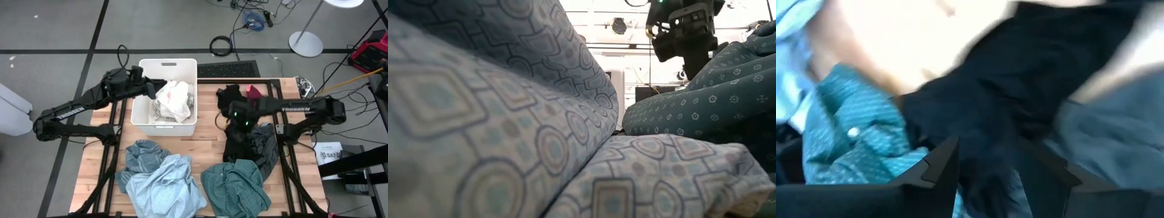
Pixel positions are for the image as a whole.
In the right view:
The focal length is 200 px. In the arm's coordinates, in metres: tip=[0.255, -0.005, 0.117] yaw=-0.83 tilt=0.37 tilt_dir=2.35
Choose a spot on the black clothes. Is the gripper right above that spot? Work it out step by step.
Black clothes: pixel (1018, 79)
Going straight down, the gripper lands at: (1017, 94)
Error right in the picture ≈ -0.001 m
Error up in the picture ≈ 0.016 m
Picture right, in the arm's axes = (cos(yaw), sin(yaw)) = (cos(-0.83), sin(-0.83)) = (0.675, -0.738)
Picture up, in the arm's axes = (-sin(yaw), cos(yaw)) = (0.738, 0.675)
Move = error right × picture right + error up × picture up = -0.001 × (0.675, -0.738) + 0.016 × (0.738, 0.675) = (0.011, 0.012) m
Goal = tip + move = (0.255, -0.005) + (0.011, 0.012) = (0.266, 0.007) m
Length of the move = √(0.011² + 0.012²) = 0.016 m
Lined up (within 0.02 m)? 0.016 < 0.02, so yes
